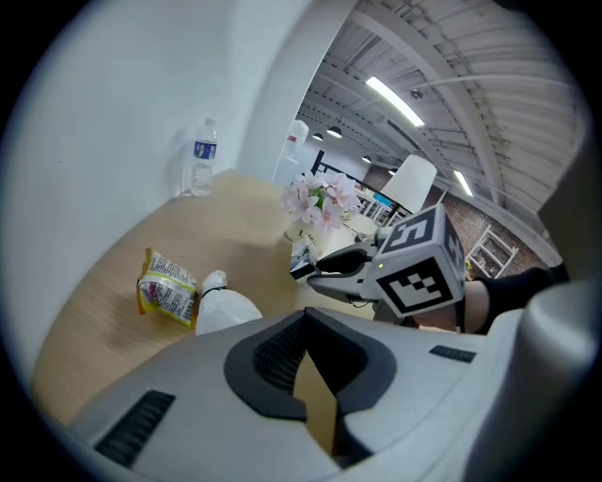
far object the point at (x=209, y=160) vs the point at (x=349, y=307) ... point at (x=209, y=160)
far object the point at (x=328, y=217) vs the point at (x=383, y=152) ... point at (x=383, y=152)
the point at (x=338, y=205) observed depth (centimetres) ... 26.8
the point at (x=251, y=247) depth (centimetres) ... 29.4
